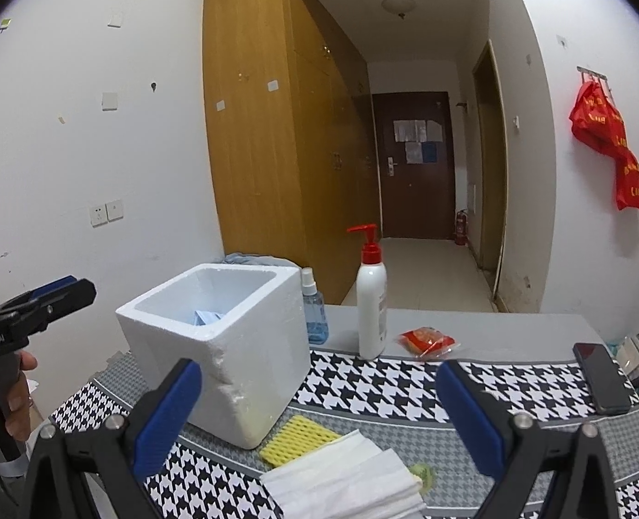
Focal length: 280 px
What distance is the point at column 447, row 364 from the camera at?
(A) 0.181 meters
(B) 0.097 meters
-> B
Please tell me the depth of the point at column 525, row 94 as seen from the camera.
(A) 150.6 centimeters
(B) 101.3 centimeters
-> B
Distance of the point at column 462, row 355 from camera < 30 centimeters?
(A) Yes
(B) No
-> B
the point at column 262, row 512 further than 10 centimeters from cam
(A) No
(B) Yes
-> B
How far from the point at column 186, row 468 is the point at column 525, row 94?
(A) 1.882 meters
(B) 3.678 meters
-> A
